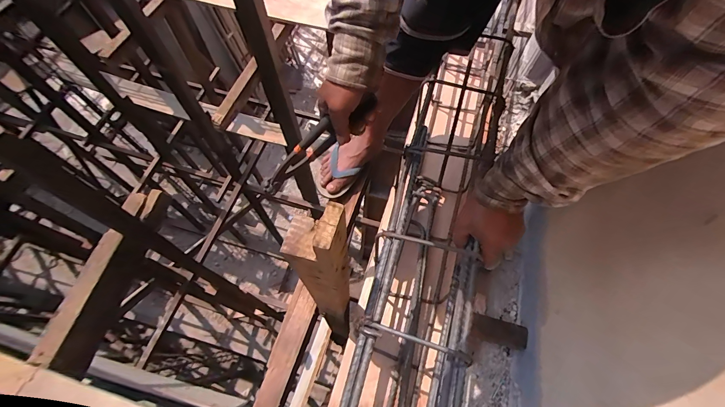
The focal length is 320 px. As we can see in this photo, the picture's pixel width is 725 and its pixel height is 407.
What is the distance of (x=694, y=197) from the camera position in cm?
42.5

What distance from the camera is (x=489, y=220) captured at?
1.503 feet

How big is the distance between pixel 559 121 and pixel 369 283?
556 mm

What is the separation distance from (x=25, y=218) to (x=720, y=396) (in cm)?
306.0

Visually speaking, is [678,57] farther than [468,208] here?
No

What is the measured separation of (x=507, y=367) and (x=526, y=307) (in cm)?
14.8

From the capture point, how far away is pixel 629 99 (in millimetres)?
266

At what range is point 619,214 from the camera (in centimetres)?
53.6

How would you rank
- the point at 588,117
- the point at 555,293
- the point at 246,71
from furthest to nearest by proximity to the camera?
the point at 246,71 > the point at 555,293 > the point at 588,117

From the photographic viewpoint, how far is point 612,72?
27.3 centimetres

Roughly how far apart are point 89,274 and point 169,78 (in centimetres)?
103.7

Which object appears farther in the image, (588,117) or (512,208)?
(512,208)

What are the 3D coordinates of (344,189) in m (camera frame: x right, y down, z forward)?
(-0.050, -0.038, 0.882)

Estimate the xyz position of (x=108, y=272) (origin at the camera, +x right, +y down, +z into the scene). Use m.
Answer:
(-0.644, 0.175, 0.809)

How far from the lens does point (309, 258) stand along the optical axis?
13.86 inches

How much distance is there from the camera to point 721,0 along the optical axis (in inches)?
6.79

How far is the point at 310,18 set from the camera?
1.230 m

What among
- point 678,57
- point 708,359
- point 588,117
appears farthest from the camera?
point 708,359

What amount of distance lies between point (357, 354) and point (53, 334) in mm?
775

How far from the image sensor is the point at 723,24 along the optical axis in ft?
0.597

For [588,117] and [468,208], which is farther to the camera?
[468,208]

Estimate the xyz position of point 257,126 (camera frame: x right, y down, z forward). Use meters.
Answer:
(-0.733, -0.539, 2.219)

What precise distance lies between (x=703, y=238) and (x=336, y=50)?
1.685 ft
